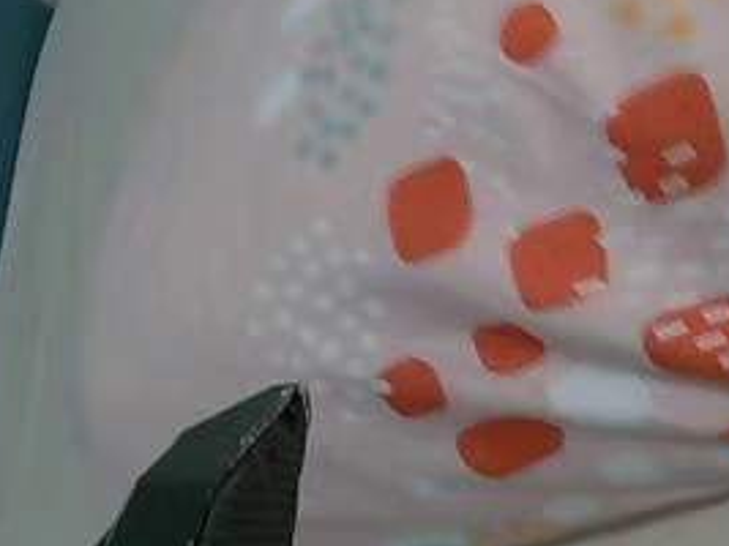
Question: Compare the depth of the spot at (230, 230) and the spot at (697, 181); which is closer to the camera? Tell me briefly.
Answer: the spot at (697, 181)

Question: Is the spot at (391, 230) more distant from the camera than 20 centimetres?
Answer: yep

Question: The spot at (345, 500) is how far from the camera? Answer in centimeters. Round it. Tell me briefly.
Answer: About 39 centimetres from the camera.

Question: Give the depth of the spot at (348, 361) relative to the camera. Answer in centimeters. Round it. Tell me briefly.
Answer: Roughly 36 centimetres from the viewpoint.

